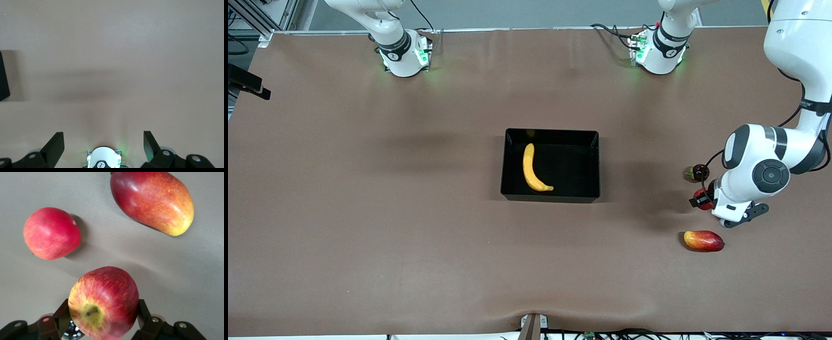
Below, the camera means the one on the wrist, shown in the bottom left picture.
need width of the plain red fruit at (51, 233) Answer: 74 mm
How far into the scene is the apple at (103, 306), counting from the camera? Answer: 122 mm
